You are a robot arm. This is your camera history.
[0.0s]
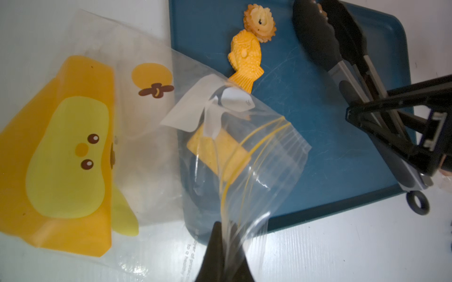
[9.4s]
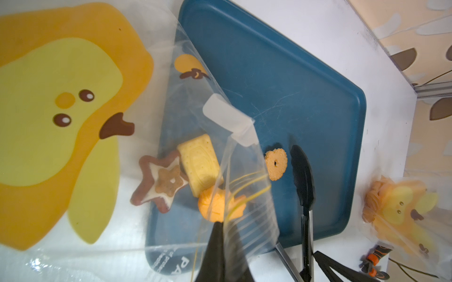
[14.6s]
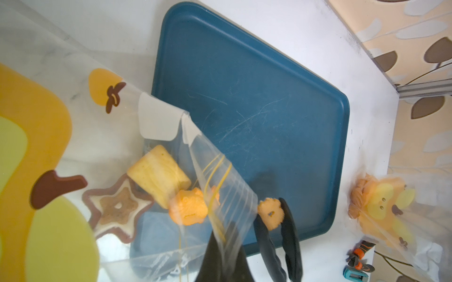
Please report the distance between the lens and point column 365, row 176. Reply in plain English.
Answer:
That's 40.9 cm.
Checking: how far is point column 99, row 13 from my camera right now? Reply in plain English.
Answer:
It's 13.1 cm away.
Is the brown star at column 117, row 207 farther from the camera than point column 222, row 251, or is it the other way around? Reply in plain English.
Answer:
It's the brown star at column 117, row 207.
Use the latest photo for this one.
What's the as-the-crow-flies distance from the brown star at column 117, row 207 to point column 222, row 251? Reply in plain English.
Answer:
About 11.9 cm, straight-line.
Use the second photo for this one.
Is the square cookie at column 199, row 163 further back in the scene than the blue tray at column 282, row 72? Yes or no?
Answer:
no
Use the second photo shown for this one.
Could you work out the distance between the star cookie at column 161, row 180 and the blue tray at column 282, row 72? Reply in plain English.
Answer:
It comes to 19.5 cm.
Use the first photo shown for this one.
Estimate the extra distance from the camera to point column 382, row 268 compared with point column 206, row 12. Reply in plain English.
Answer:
It's 7.3 cm farther away.
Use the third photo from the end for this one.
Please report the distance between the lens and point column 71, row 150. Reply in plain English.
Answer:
About 10.5 cm.
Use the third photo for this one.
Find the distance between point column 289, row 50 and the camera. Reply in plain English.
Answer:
Approximately 24.7 cm.
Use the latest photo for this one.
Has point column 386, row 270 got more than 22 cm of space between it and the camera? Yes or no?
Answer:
yes
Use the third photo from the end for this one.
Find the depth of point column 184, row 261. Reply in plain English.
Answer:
I'd say 15.7 cm.
